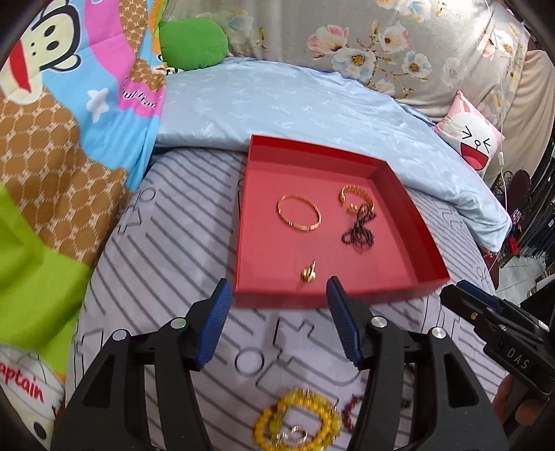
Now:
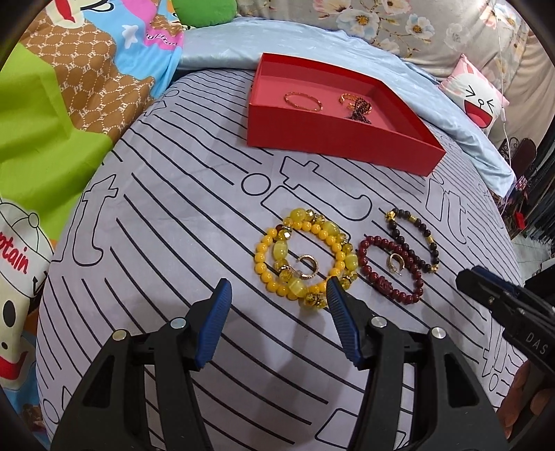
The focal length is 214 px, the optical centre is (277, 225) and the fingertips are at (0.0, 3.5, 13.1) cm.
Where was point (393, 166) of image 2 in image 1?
[393, 300]
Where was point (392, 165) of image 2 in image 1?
[392, 300]
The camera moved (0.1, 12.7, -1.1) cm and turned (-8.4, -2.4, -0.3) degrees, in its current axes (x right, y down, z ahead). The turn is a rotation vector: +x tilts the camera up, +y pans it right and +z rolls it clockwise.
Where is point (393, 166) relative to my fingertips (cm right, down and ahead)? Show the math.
Same point in image 1: (393, 300)
Lens distortion: too large to triangulate
Depth ≈ 22.2 cm
Right of the camera ≈ 13.9 cm
Down from the camera ≈ -7.1 cm
Offset = (right, down, depth) - fingertips = (13.9, -7.1, 22.2) - (0.0, 3.5, 13.1) = (13.9, -10.6, 9.1) cm
If I closed now, would that point be between the fingertips? no
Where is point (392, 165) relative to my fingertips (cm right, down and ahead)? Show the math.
Same point in image 1: (392, 300)
Lens distortion: too large to triangulate
Depth ≈ 22.1 cm
Right of the camera ≈ 13.7 cm
Down from the camera ≈ -7.2 cm
Offset = (right, down, depth) - fingertips = (13.7, -7.2, 22.1) - (0.0, 3.5, 13.1) = (13.7, -10.7, 9.0) cm
If I closed now, would that point be between the fingertips? no
